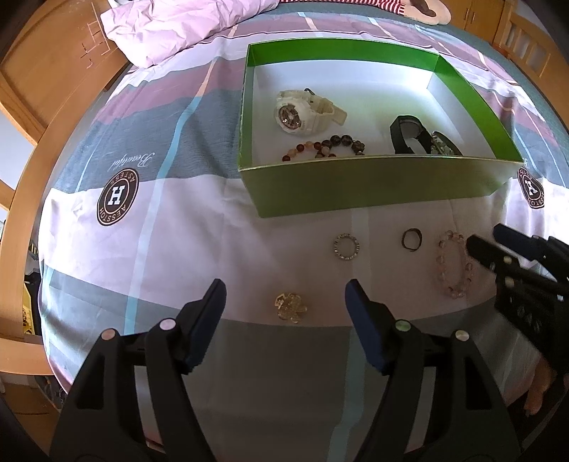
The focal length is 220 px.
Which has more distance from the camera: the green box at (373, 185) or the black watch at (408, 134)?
I think the black watch.

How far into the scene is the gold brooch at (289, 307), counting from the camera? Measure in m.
About 0.16 m from the camera.

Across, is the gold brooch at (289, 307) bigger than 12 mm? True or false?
True

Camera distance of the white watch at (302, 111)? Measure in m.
0.19 m, roughly.

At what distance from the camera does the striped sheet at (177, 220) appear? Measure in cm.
Somewhere near 20 cm.

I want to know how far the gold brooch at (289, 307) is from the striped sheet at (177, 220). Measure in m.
Looks like 0.13 m.

